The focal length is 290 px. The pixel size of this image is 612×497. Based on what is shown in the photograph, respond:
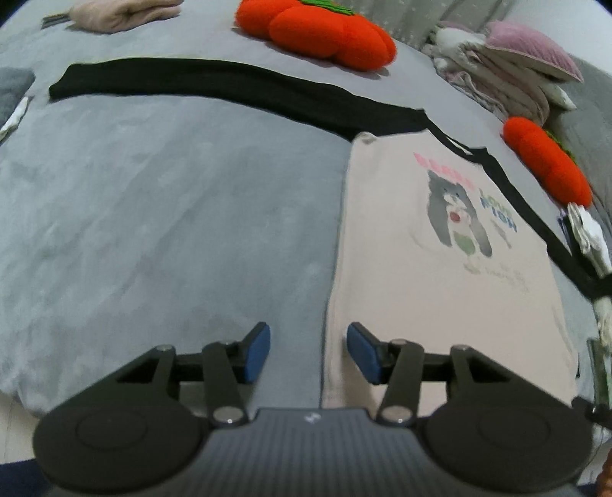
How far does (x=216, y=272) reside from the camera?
0.171 meters

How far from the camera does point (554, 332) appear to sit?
274 mm

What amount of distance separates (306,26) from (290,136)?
0.319 m

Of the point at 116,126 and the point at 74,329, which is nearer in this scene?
the point at 74,329

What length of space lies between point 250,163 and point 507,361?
0.303 m

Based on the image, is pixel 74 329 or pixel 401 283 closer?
pixel 74 329

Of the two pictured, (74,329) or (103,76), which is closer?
(74,329)

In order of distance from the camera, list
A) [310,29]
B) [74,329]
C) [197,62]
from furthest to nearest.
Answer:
[310,29] → [197,62] → [74,329]

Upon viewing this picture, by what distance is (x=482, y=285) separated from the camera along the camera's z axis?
258mm

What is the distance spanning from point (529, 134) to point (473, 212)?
56.7 cm

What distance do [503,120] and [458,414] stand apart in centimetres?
127.5

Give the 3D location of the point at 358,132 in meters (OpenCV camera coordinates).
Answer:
(0.054, -0.155, 0.310)

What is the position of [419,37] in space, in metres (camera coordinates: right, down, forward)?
(0.883, -1.883, 1.703)

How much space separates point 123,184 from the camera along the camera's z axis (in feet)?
0.583

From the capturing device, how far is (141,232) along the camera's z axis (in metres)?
0.165

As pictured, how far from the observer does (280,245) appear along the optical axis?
19.8 cm

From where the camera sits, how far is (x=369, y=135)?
0.997 feet

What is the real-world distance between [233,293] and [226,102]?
0.747 ft

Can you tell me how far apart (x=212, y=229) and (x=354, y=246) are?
107 millimetres

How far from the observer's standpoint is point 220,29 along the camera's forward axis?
0.425m

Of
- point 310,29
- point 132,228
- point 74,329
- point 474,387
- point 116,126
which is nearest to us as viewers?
point 474,387

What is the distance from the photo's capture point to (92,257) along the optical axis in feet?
0.470

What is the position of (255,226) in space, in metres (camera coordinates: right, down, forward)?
(-0.041, -0.026, 0.200)
